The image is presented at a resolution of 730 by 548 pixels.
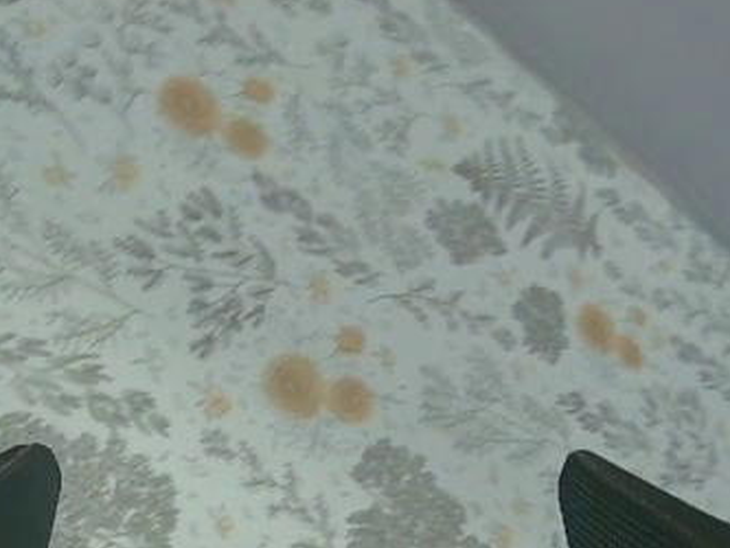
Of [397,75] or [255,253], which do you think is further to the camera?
[397,75]

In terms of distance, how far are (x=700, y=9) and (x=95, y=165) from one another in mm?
477

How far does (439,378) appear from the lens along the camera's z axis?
573mm

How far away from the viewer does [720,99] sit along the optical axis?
74.7 centimetres

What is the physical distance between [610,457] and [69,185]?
43.1cm

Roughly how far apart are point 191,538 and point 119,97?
255 mm

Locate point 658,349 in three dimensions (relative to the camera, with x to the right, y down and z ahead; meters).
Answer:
(0.242, 0.063, 0.722)

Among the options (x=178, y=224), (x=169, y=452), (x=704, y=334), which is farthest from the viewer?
(x=704, y=334)

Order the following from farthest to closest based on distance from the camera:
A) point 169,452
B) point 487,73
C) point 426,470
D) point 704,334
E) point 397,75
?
point 704,334, point 487,73, point 397,75, point 426,470, point 169,452

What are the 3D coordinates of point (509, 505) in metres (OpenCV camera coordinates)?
(0.097, 0.155, 0.572)

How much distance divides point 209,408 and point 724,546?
0.39m

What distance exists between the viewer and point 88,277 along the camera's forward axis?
1.489 feet

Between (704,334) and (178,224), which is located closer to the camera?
(178,224)

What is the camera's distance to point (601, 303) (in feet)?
2.29

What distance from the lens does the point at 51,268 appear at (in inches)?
17.44

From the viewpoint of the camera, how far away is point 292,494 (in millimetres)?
479

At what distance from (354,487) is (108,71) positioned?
0.28 meters

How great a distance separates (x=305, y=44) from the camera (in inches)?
23.83

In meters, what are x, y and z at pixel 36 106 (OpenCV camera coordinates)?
(-0.180, -0.092, 0.471)

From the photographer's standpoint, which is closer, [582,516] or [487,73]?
[582,516]

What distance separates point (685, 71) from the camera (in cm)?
73.6

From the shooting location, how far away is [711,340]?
771 mm

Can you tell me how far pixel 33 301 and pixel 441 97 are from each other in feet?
1.18
